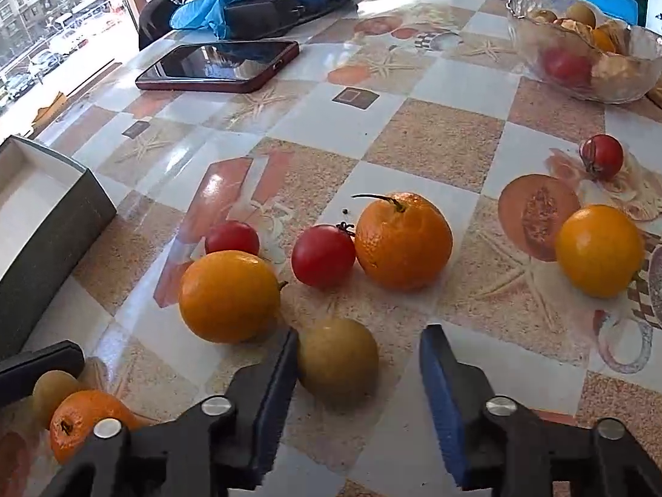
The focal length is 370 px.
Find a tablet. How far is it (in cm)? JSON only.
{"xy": [218, 66], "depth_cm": 27.3}
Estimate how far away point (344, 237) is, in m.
0.14
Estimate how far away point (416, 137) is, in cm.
19.5
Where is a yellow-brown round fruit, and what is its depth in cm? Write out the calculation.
Position in the image: (340, 351)
Edges: (298, 360), (378, 360)
Apparent size = 378 - 298 = 80 px
Physical size ≈ 2.4 cm
Distance = focal length · physical size / apparent size = 370 · 2.4 / 80 = 11.1 cm
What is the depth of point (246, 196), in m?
0.18
